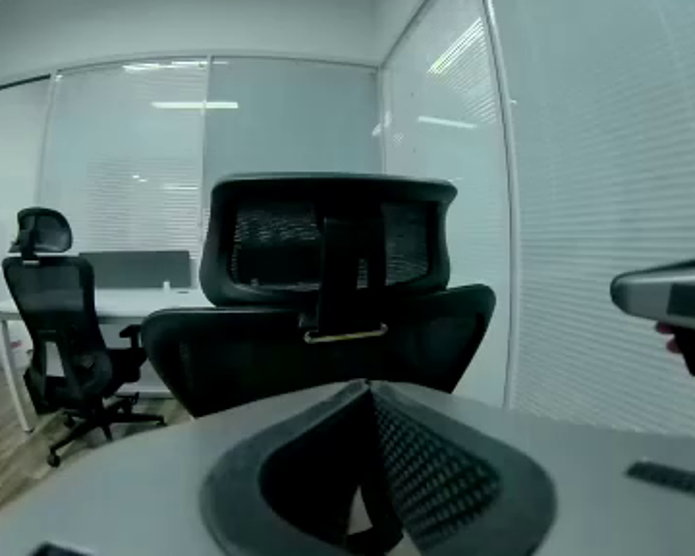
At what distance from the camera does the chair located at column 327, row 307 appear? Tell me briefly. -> The chair located at column 327, row 307 sits about 11.8 inches away.
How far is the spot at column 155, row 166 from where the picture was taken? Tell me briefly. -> 66.7 inches from the camera.
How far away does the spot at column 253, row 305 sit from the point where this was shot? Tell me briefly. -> About 12.8 inches.
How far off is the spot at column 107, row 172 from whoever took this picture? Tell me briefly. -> 63.8 inches from the camera.
